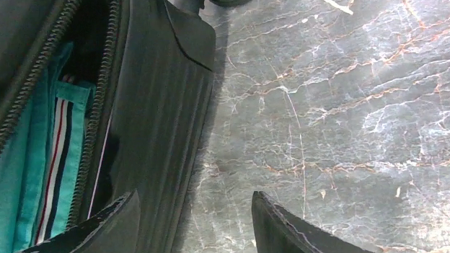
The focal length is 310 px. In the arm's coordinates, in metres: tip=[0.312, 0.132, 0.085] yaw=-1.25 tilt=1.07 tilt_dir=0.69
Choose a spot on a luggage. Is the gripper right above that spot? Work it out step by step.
Luggage: at (39, 194)
Where the gripper would land: (258, 192)
Gap right in the image ≈ -0.146 m
Gap up in the image ≈ -0.003 m
Image right, in the arm's axes = (cos(yaw), sin(yaw)) = (cos(-1.25), sin(-1.25)) = (0.315, -0.949)
Image up, in the arm's axes = (-sin(yaw), cos(yaw)) = (0.949, 0.315)
Move = gap right · image right + gap up · image up = -0.146 · (0.315, -0.949) + (-0.003) · (0.949, 0.315) = (-0.049, 0.138) m
Goal = tip + move = (0.312, 0.132) + (-0.049, 0.138) = (0.263, 0.270) m
Length of the move = √((-0.049)² + 0.138²) = 0.146 m
Lined up (within 0.02 m)? 0.146 ≥ 0.02, so no
